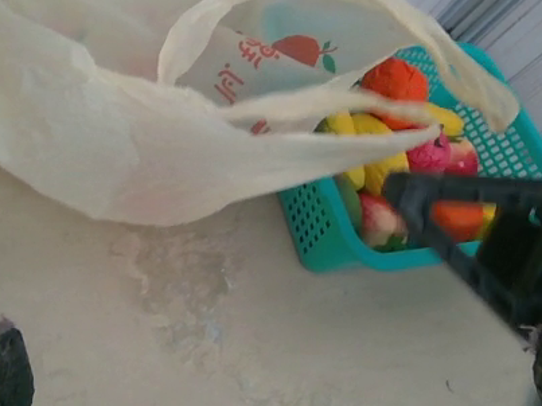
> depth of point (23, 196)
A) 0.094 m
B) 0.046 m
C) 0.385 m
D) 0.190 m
C
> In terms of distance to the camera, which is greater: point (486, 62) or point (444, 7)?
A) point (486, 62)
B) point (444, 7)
B
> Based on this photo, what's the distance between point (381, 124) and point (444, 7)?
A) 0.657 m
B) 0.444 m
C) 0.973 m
B
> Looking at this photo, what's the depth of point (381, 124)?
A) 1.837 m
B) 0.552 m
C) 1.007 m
B
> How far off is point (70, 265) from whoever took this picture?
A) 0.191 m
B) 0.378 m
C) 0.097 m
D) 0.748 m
B
